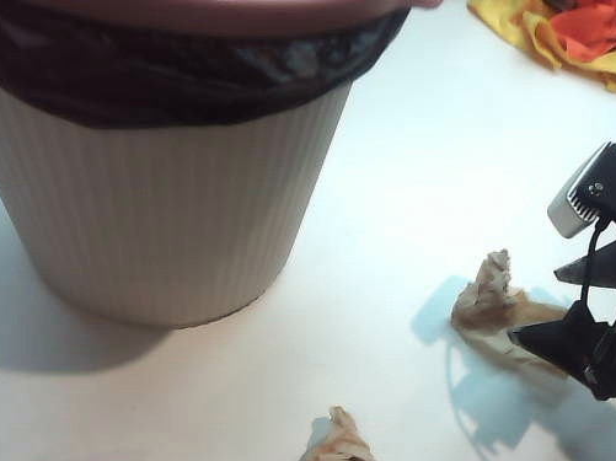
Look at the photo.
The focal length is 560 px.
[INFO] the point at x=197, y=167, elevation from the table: 171 mm
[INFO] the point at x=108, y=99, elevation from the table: 214 mm
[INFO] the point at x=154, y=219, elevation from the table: 128 mm
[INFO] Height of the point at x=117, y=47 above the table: 240 mm
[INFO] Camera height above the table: 359 mm
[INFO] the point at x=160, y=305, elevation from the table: 34 mm
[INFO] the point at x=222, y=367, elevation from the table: 0 mm
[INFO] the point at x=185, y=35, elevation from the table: 247 mm
